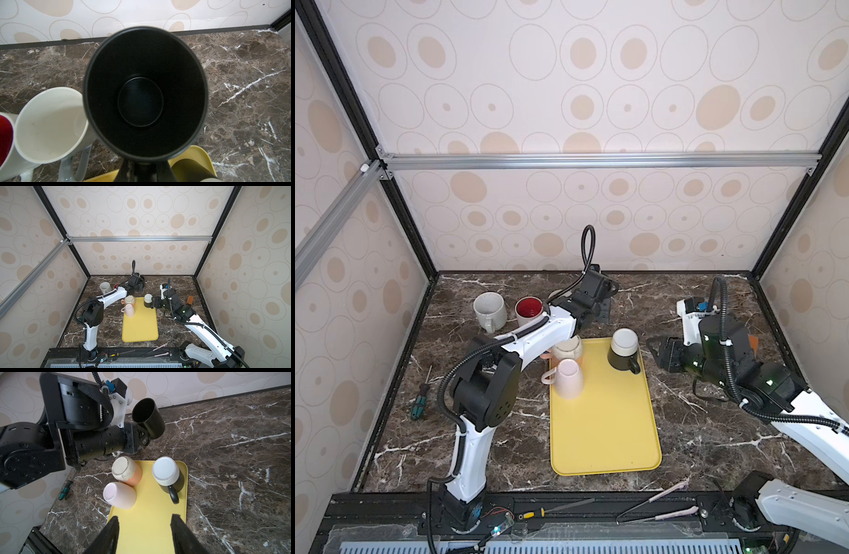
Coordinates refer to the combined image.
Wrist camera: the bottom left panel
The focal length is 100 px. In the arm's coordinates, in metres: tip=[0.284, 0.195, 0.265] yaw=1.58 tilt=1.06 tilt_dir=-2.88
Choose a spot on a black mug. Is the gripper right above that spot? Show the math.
Black mug: pixel (151, 421)
Going straight down, the gripper lands at: (179, 524)
Gap right in the picture ~ -0.018 m
Gap up in the picture ~ 0.236 m
Picture right, in the arm's axes = (cos(yaw), sin(yaw)) = (cos(1.58), sin(1.58)) = (-0.009, 1.000)
Picture up, in the arm's axes = (-sin(yaw), cos(yaw)) = (-1.000, -0.009)
Move = gap right * picture right + gap up * picture up = -0.018 * (-0.009, 1.000) + 0.236 * (-1.000, -0.009) = (-0.236, -0.020) m
New position = tip + move = (0.284, 0.195) + (-0.236, -0.020) = (0.048, 0.175) m
Length of the move = sqrt((-0.236)**2 + (-0.020)**2) = 0.237 m
Lined up (within 0.02 m)? 0.237 >= 0.02, so no
